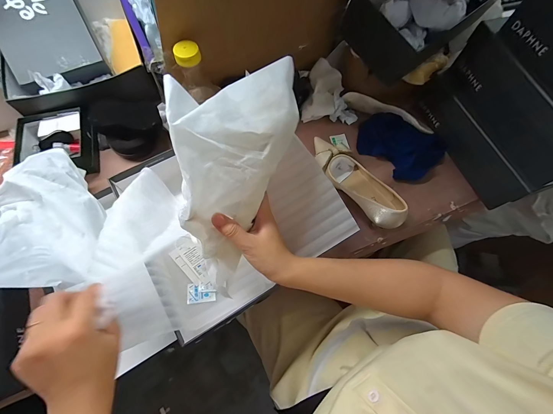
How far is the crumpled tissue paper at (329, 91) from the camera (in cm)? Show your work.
Edges: (321, 57), (321, 118)
Real size ≈ 13.7 cm
Size in pixels = 118 - 57 = 61 px
Focal length ≈ 270 px
Depth = focal length · real size / size in pixels = 270 · 13.7 / 61 = 60.6 cm
